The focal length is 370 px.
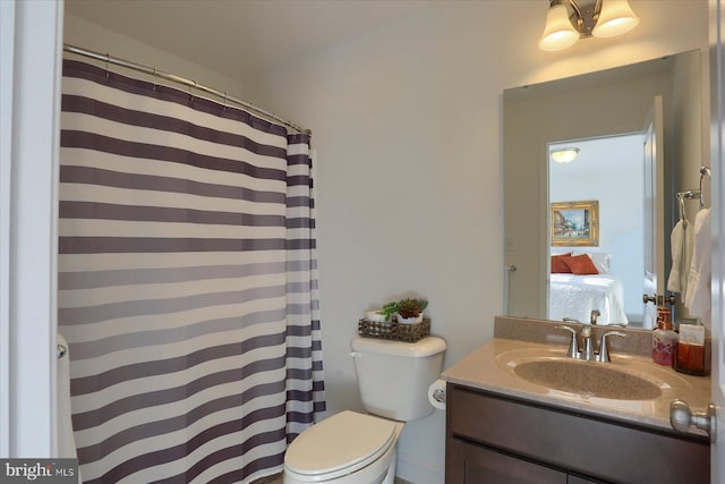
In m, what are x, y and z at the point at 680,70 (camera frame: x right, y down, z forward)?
(1.14, -0.61, 1.32)

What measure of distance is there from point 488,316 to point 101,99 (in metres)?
1.77

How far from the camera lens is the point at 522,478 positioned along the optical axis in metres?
1.06

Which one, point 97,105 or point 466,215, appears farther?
point 466,215

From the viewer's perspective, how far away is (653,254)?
137cm

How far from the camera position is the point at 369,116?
79.6 inches

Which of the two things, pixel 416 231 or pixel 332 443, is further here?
pixel 416 231

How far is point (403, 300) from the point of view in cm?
186

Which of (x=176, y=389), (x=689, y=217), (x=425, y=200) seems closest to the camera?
(x=689, y=217)

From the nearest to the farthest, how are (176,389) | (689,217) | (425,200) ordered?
(689,217) < (176,389) < (425,200)

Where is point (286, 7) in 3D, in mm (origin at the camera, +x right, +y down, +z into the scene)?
(-375, -1150, 1806)

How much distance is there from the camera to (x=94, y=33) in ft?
6.31

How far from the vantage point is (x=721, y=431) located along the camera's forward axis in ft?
2.04

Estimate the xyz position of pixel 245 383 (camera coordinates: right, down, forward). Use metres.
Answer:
(-0.58, 0.70, 1.82)

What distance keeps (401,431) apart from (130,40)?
100 inches

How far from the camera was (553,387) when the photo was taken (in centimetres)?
134

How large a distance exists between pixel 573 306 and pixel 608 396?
0.36m

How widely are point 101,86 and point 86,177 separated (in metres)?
0.33

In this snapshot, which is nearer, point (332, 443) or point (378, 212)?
point (332, 443)

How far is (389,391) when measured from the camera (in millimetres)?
1702

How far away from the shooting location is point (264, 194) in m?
1.92

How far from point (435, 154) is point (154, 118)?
4.06ft

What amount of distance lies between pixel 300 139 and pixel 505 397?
1.63m
